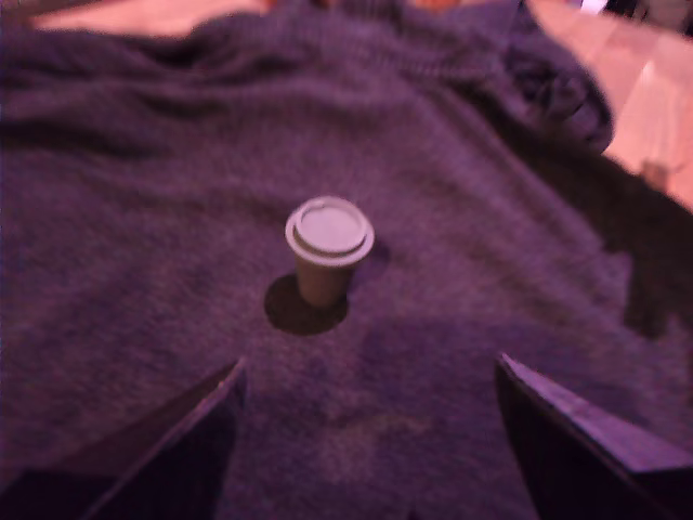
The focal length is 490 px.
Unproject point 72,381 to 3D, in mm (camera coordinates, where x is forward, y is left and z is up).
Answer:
(176, 99, -42)

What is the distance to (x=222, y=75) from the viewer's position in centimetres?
29.6

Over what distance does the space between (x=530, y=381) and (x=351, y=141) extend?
0.648 feet

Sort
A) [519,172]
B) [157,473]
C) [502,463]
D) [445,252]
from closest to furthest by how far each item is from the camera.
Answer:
[157,473], [502,463], [445,252], [519,172]

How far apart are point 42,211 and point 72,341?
83 mm

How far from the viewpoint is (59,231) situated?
0.744ft

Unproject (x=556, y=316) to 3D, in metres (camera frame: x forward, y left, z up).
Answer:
(0.223, -0.094, -0.024)

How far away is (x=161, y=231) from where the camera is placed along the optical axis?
0.234 m

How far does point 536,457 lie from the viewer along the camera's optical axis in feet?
0.337

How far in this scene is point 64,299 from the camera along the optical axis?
20.0 cm

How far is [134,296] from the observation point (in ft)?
0.676

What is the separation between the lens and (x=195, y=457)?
97 mm

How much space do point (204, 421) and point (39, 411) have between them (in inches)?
4.01

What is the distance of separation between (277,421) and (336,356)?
0.036 m

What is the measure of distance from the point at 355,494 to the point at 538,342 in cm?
10.4

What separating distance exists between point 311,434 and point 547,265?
14.2 cm

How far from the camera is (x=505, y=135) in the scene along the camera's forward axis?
28.7 cm

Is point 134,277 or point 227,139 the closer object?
point 134,277

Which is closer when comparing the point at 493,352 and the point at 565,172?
the point at 493,352

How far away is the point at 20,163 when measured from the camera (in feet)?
0.841

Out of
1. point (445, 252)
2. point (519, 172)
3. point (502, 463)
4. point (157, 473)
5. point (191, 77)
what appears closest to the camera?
point (157, 473)

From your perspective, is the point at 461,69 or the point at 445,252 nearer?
the point at 445,252

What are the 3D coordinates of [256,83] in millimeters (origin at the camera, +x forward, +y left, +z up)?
(294, 56, 109)
